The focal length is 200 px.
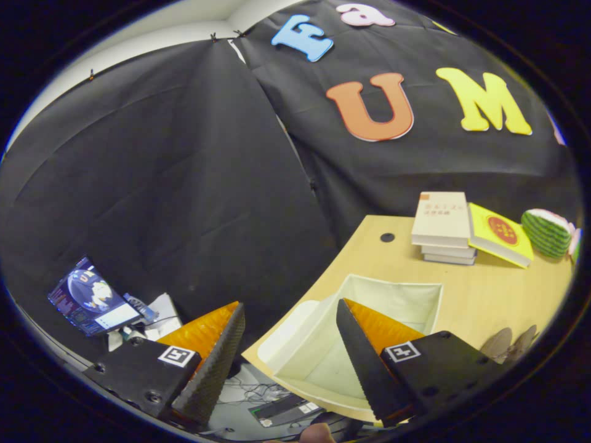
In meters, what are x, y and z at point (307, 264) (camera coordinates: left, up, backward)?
(-0.067, -0.268, -1.063)

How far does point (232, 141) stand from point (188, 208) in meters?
0.376

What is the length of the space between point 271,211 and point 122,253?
0.756 meters

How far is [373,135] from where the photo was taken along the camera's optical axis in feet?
2.190

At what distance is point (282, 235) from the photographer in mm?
948

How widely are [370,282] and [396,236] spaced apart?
394 mm

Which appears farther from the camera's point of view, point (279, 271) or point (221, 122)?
point (279, 271)

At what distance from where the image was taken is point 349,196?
0.939 metres

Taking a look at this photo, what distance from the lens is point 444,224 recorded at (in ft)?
1.454

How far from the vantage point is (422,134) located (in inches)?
21.51

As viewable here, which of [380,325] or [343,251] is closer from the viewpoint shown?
[380,325]

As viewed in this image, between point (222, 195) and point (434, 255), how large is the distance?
819mm

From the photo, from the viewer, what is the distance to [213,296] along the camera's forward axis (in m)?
0.851

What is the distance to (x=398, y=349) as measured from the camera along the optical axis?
62 mm

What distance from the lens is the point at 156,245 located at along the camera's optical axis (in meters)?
0.712

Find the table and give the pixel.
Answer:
[489,296]

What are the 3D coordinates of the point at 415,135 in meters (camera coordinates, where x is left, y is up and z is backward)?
(-0.448, 0.367, -0.565)
